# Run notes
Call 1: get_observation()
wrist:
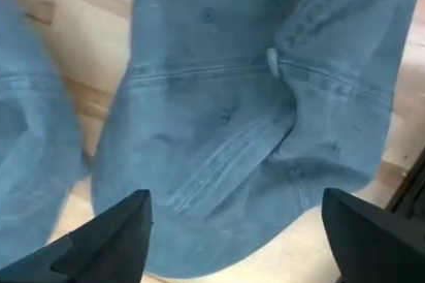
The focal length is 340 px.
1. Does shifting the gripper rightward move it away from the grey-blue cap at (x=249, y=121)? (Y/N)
N
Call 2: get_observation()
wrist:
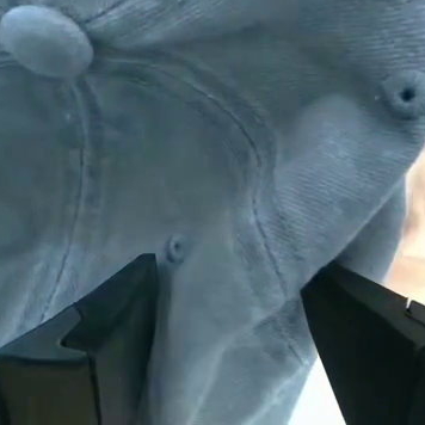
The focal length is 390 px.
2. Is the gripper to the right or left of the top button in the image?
Right
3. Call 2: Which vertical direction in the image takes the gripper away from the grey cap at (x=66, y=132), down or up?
Down
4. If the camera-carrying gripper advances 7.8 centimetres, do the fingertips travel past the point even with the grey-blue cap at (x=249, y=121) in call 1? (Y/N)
N
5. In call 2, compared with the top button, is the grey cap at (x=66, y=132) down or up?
Down
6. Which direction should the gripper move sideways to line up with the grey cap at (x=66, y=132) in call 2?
Left
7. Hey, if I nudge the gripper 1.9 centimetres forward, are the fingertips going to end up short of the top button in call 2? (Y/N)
N
